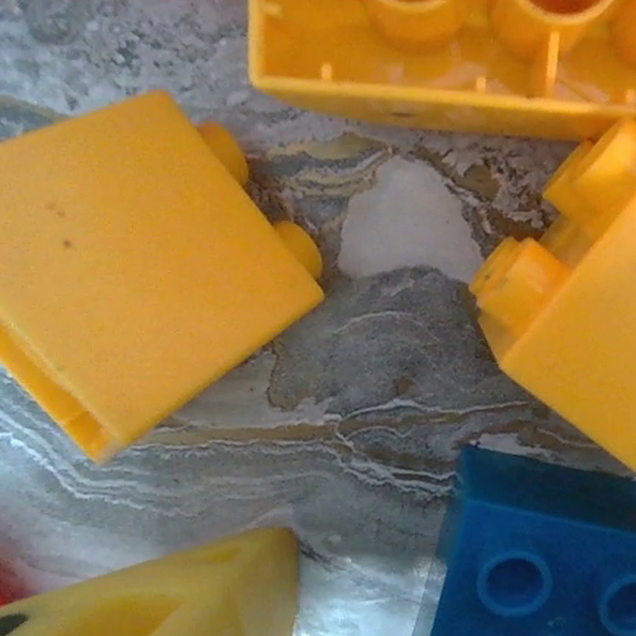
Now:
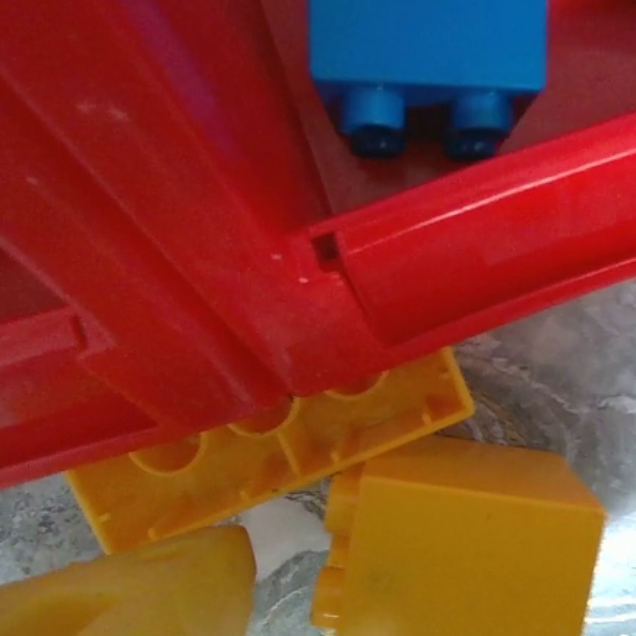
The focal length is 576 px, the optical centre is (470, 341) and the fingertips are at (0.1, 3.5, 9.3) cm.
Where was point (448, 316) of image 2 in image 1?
out of view
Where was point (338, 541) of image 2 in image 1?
[582, 214]
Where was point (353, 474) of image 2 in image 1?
out of view
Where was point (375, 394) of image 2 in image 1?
out of view
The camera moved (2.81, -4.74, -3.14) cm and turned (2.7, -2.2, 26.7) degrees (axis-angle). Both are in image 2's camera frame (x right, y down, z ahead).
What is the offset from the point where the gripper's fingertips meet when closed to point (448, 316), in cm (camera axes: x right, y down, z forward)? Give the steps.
In image 1: out of view, so can't triangulate
Estimated depth ≈ 7.7 cm
Right of the camera = (x - centre x) · depth / focal length = (448 - 470) · 7.7 / 576 = -0.3 cm
Down from the camera = (y - centre y) · depth / focal length = (316 - 341) · 7.7 / 576 = -0.3 cm
Offset = (right, down, depth) - fingertips = (-0.3, -0.3, 7.7) - (0.1, 3.5, 9.3) = (-0.4, -3.8, -1.6) cm
Is that point where the fingertips would close? no
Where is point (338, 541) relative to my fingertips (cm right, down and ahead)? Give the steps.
In image 1: (582, 214)
Lens distortion: small
Without the rotation = (582, 214) rotated by (-2.7, 2.2, -26.7) degrees = (540, 199)
Parallax in y = 199 - 541 = -342 px
Pixels from centre = 199 - 341 = -142 px
Depth = (focal length · move down - pixels from centre · move ahead) / parallax = (576 · (-4.74) - (-142) · (-3.14)) / (-342) = (-2730.24 - 445.88) / (-342) = -3176.12 / (-342) = 9.3 cm
Right of the camera = (x - centre x) · depth / focal length = (338 - 470) · 9.3 / 576 = -2.1 cm
Down from the camera = (y - centre y) · depth / focal length = (541 - 341) · 9.3 / 576 = 3.2 cm
Offset = (right, down, depth) - fingertips = (-2.1, 3.2, 9.3) - (0.1, 3.5, 9.3) = (-2.2, -0.3, 0.0) cm
Is that point where the fingertips would close? maybe
